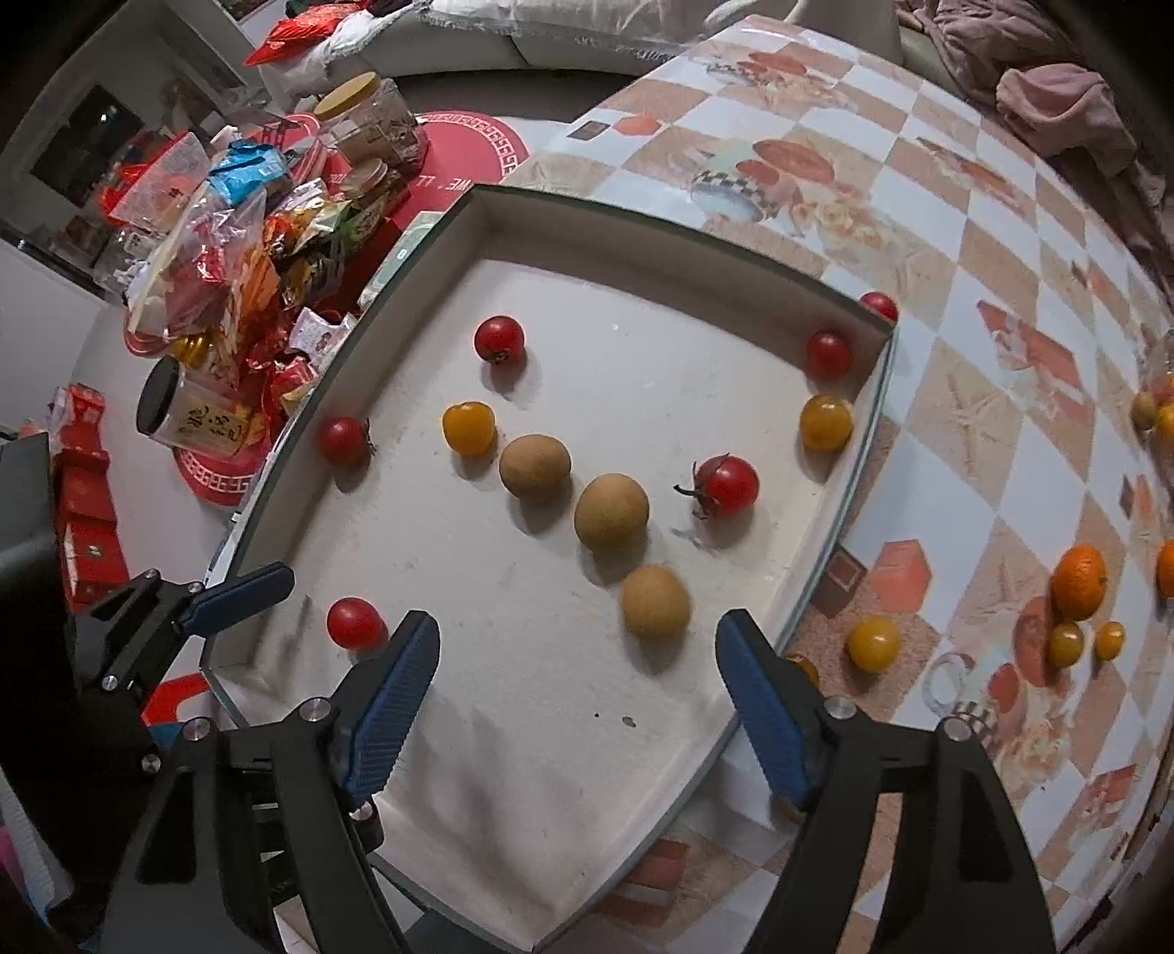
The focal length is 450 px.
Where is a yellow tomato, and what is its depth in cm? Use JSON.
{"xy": [470, 428], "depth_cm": 17.0}
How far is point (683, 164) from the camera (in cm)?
20.4
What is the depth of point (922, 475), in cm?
15.1
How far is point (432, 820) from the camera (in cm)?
15.6
